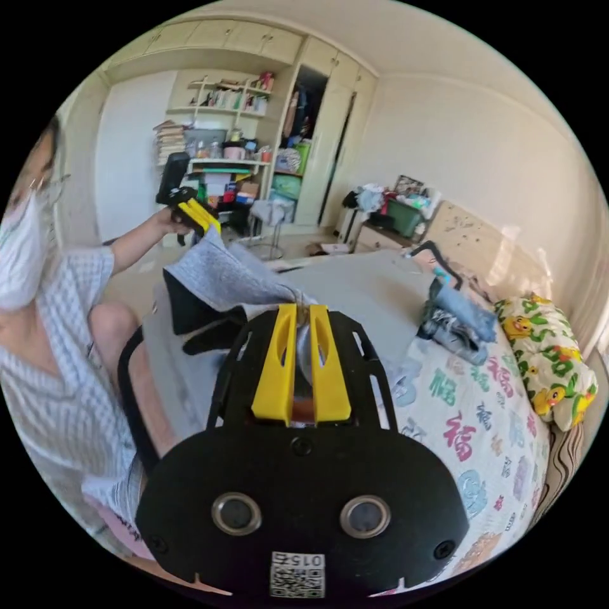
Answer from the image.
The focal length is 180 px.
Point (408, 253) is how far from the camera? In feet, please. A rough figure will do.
5

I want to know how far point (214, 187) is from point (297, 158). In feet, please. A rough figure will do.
4

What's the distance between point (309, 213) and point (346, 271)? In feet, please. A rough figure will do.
8

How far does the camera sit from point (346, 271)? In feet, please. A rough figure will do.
3

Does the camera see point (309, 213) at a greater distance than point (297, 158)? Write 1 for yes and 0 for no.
1

